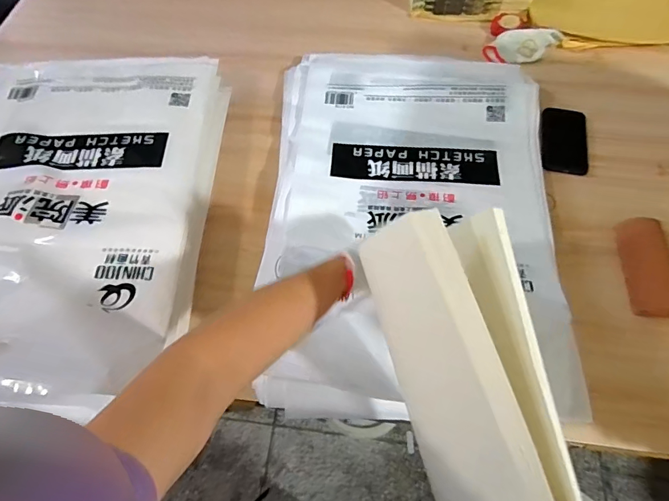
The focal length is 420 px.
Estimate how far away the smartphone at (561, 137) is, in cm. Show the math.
Edge pixels: (564, 109), (564, 174)
Actual size across the line of sight ≈ 12.2 cm
Size in the image = 174 - 109 = 65 px
Distance from the camera = focal length × actual size / size in the image = 420 × 12.2 / 65 = 78.8 cm
